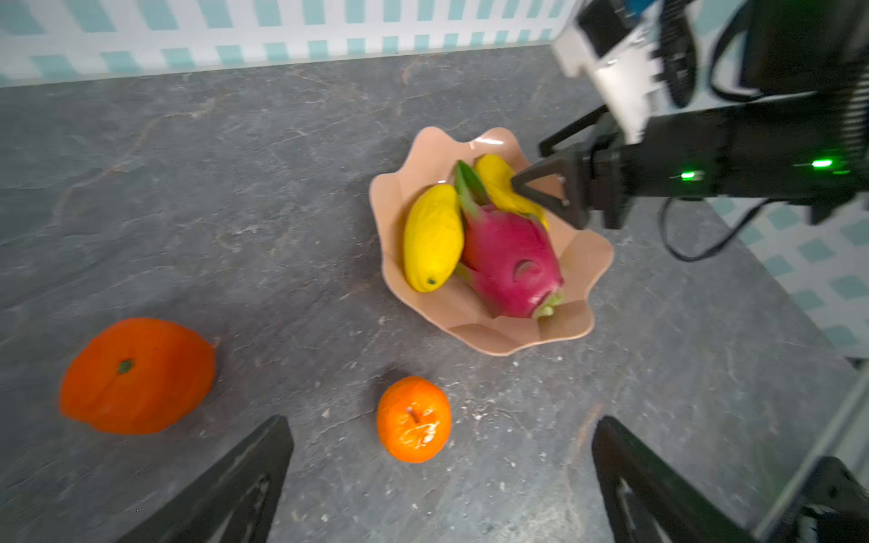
the larger orange at x=414, y=419 - width (mm): 59
distance camera to the larger orange at x=414, y=419 (mm): 235
depth to the fruit bowl (mm): 295
